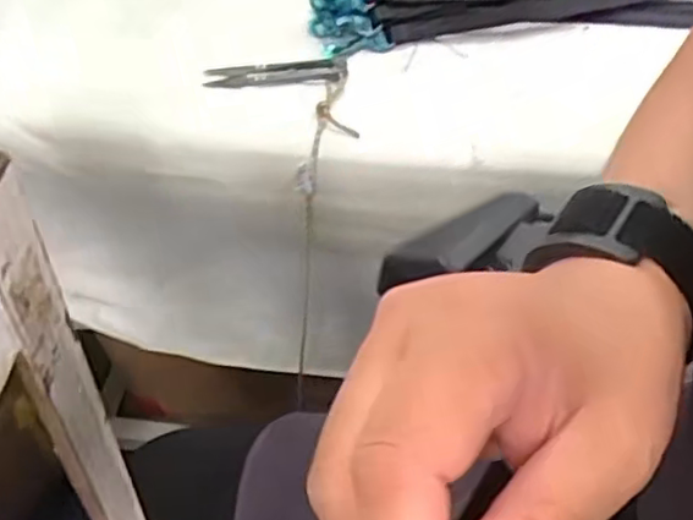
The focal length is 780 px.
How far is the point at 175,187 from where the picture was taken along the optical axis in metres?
0.57

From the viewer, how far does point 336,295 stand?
2.167ft

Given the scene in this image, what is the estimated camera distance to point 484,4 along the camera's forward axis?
62.5 centimetres

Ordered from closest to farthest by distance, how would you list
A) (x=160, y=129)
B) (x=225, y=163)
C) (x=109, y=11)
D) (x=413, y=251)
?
(x=413, y=251), (x=225, y=163), (x=109, y=11), (x=160, y=129)

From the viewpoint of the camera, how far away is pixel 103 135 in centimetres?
55.6

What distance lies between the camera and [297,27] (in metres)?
1.14

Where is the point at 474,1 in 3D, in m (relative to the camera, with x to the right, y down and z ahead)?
(0.102, -0.204, 0.626)

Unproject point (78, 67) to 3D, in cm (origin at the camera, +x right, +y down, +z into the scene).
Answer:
(-38.9, -27.8, 115.0)

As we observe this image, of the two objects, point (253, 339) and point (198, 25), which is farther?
point (198, 25)

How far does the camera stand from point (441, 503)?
0.15m

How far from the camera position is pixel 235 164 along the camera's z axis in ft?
1.82

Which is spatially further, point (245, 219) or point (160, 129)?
point (160, 129)

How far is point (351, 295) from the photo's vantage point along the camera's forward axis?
661 mm

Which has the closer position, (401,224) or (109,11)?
(401,224)

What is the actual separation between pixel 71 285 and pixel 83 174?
0.17 m

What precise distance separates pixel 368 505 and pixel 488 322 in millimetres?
47

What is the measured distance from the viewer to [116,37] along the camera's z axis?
111.1 cm

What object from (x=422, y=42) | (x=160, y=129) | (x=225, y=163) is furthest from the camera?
(x=160, y=129)

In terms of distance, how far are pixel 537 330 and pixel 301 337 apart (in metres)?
0.53

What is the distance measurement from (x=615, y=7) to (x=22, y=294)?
22.04 inches

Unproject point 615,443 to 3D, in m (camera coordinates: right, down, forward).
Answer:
(0.060, 0.041, 0.172)

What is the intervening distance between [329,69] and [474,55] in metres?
0.12

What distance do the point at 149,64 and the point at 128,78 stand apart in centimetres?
3.9
